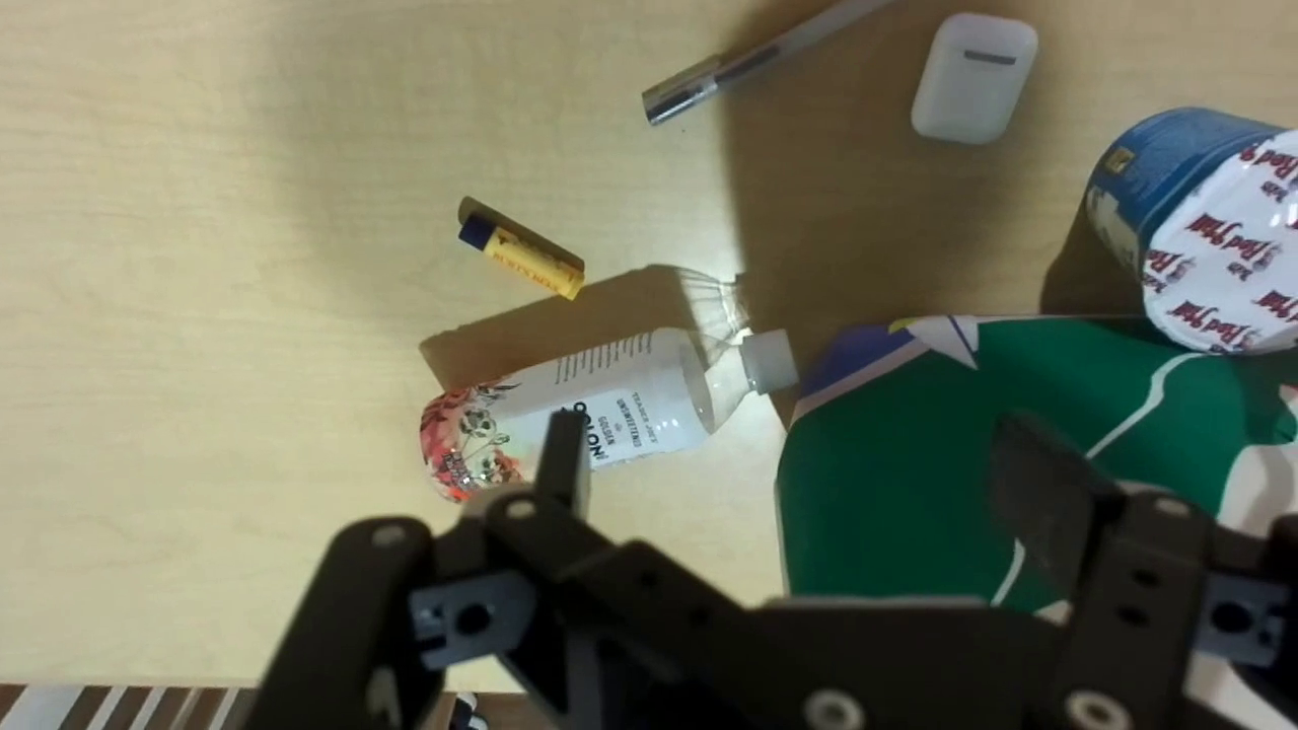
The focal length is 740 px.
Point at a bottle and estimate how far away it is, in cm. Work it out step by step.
Position in the image: (655, 398)
Endpoints: (423, 451), (792, 359)
Size in pixels = √((792 - 423)² + (451 - 359)²) = 380 px
Actual size ≈ 20.6 cm
Depth = focal length × actual size / size in pixels = 740 × 20.6 / 380 = 40.1 cm
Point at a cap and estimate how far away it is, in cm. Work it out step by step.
Position in the image: (764, 348)
Endpoints: (744, 368), (792, 354)
Size in pixels = √((792 - 744)² + (368 - 354)²) = 50 px
Actual size ≈ 2.9 cm
Depth = focal length × actual size / size in pixels = 740 × 2.9 / 50 = 42.9 cm
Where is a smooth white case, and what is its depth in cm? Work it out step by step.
Position in the image: (985, 47)
Endpoints: (926, 64), (1019, 93)
Size in pixels = √((1019 - 926)² + (93 - 64)²) = 97 px
Actual size ≈ 4.2 cm
Depth = focal length × actual size / size in pixels = 740 × 4.2 / 97 = 32.0 cm
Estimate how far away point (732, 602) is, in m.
0.088
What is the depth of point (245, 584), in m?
0.559
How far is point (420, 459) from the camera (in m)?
0.485
